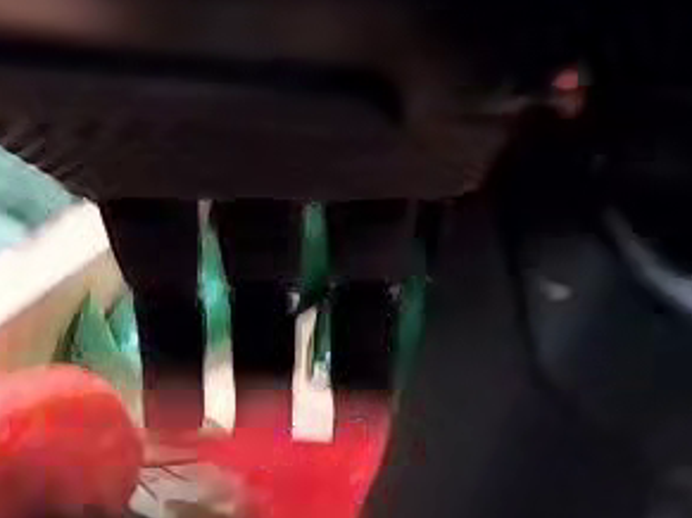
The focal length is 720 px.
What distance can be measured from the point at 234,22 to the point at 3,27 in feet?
0.054

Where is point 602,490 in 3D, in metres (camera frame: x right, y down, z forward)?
(0.019, 0.017, 0.052)

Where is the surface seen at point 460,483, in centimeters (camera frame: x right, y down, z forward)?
(0.9, 1.8, 5.7)

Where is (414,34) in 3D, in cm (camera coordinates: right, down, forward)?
(0.5, -1.5, 5.3)

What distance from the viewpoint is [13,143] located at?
0.237 ft

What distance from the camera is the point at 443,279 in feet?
0.192

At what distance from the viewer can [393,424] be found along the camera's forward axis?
0.063 meters

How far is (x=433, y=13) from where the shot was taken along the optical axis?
51 mm

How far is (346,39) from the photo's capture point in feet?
0.174

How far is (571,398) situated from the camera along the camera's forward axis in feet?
0.166

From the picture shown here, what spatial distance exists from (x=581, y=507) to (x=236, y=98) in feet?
0.135

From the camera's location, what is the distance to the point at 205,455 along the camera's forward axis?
0.424 ft

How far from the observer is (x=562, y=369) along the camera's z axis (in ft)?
0.166

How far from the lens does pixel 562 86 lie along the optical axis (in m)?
0.056

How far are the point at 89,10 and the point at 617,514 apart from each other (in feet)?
0.171
